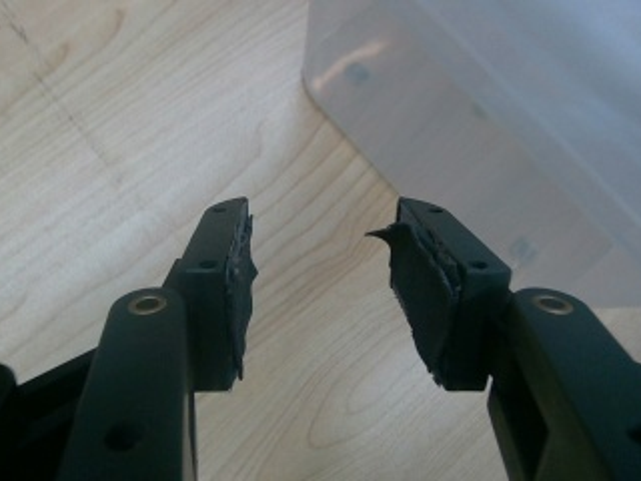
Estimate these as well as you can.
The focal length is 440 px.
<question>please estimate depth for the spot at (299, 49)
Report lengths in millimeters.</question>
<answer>Roughly 227 millimeters.</answer>
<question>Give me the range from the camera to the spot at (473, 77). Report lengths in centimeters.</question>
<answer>Roughly 12.3 centimeters.</answer>
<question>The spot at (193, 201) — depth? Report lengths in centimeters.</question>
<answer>Roughly 20.4 centimeters.</answer>
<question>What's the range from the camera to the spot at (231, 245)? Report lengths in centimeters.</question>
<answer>Roughly 8.8 centimeters.</answer>
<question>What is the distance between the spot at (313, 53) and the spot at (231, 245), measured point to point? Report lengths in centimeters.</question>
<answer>Roughly 13.9 centimeters.</answer>
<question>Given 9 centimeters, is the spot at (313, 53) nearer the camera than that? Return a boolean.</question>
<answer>False</answer>
